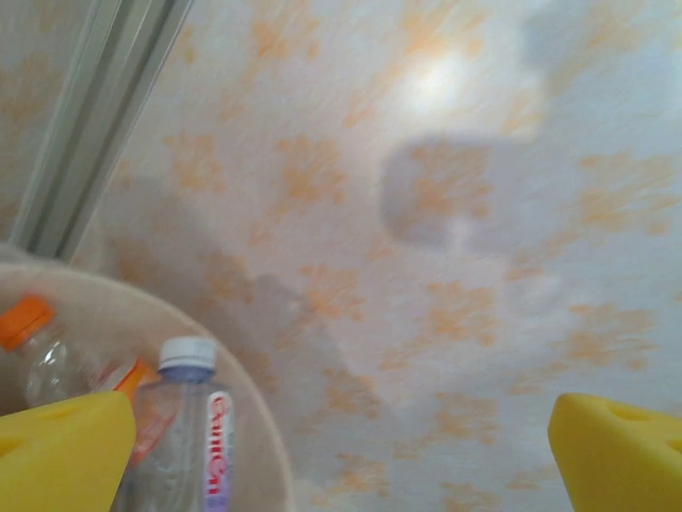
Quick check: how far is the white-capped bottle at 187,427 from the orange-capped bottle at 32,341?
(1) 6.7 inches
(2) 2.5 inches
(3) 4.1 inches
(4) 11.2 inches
3
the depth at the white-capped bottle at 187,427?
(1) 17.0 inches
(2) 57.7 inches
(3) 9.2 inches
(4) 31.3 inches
3
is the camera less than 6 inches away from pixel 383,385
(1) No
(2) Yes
1
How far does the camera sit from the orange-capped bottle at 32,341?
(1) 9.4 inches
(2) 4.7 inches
1
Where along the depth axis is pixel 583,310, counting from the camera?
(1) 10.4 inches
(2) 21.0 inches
1
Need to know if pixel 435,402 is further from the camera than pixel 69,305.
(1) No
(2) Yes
2
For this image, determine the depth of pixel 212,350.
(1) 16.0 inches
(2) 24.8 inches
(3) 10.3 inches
3
